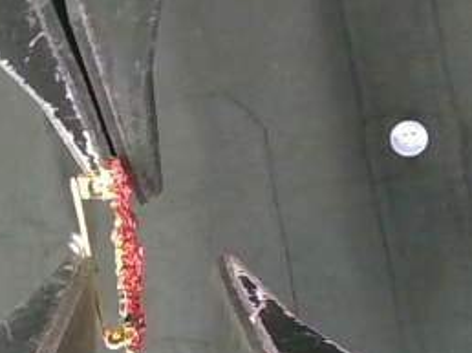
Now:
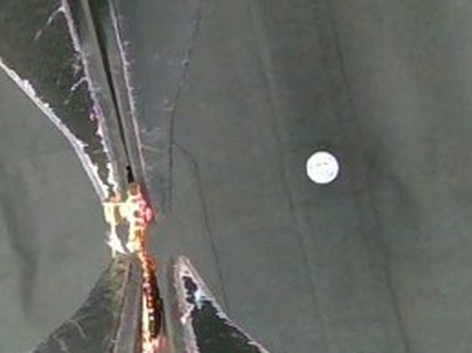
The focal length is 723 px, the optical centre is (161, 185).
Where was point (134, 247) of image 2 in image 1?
moved
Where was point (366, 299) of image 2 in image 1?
[455, 292]
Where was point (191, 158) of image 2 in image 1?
[261, 124]
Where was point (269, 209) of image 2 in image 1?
[346, 184]
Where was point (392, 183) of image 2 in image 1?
out of view
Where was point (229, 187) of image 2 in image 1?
[302, 158]
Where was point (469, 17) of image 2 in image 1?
out of view
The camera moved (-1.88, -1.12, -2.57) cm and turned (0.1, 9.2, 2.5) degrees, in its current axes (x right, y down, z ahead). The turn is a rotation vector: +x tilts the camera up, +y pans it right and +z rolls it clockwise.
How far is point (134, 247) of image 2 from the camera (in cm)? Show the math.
Same point in image 1: it moved, so can't triangulate
Estimated depth ~ 15.0 cm
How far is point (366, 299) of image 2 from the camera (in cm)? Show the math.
Same point in image 1: (455, 292)
Lens distortion: small
Without the rotation = (455, 292) rotated by (-0.1, -9.2, -2.5) degrees = (331, 278)
Shift in x = 331 - 366 = -35 px
Pixels from centre = 331 - 161 = 170 px
Depth = (focal length * move right - pixels from centre * move ahead) / shift = (723 * (-1.88) - 170 * (-2.57)) / (-35) = (-1359.24 - (-436.9)) / (-35) = -922.34 / (-35) = 26.4 cm
